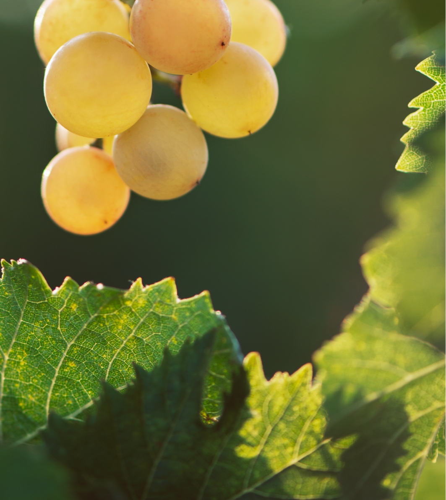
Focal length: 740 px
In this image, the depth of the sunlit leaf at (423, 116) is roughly 0.106 m.
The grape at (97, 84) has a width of 0.017 m.
